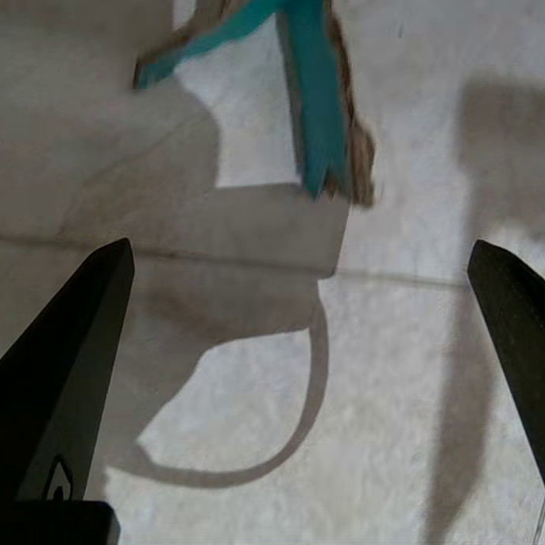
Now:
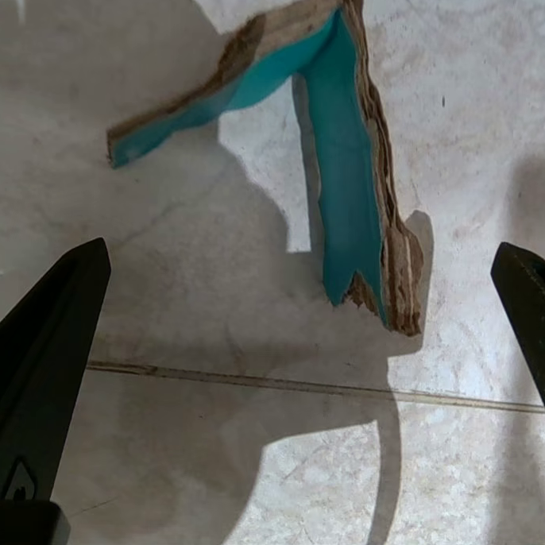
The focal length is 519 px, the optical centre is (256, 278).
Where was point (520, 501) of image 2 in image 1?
[468, 363]
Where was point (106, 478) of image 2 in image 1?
[142, 339]
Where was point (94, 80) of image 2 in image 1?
[118, 18]
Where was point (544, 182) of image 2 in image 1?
[486, 99]
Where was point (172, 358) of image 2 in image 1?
[188, 245]
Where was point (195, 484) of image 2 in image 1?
[209, 345]
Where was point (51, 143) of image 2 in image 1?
[86, 70]
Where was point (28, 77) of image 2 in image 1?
[66, 16]
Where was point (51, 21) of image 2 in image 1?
out of view
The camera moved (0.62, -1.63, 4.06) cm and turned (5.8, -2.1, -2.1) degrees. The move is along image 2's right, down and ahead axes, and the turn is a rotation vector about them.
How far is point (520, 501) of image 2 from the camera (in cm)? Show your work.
In image 1: (468, 363)
Lens distortion: small
Corrected for the turn = (468, 363) rotated by (-5.8, 2.1, 2.1) degrees = (491, 428)
Parallax in y = 428 - 501 = -73 px
Pixels from centre = 428 - 278 = 150 px
Depth = (focal length * move down - pixels from centre * move ahead) / parallax = (519 * (-1.63) - 150 * 4.06) / (-73) = (-845.97 - 609) / (-73) = -1454.97 / (-73) = 19.9 cm
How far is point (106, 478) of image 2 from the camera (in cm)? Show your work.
In image 1: (142, 339)
Lens distortion: small
Corrected for the turn = (142, 339) rotated by (-5.8, 2.1, 2.1) degrees = (157, 388)
Parallax in y = 388 - 478 = -90 px
Pixels from centre = 388 - 278 = 110 px
Depth = (focal length * move down - pixels from centre * move ahead) / parallax = (519 * (-1.63) - 110 * 4.06) / (-90) = (-845.97 - 446.6) / (-90) = -1292.57 / (-90) = 14.4 cm
